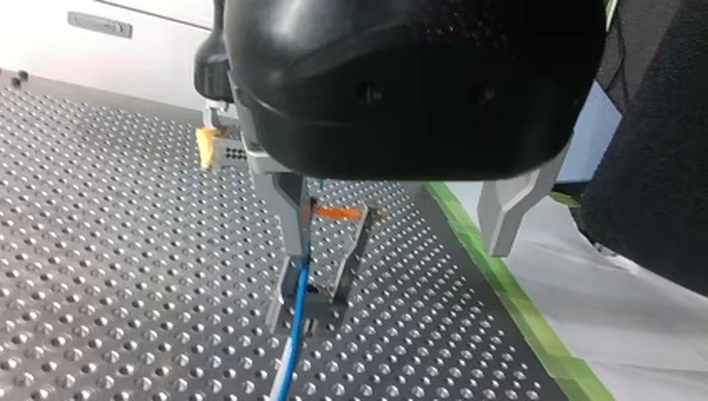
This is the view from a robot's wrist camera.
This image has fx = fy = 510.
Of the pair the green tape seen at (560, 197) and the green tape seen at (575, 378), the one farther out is the green tape seen at (560, 197).
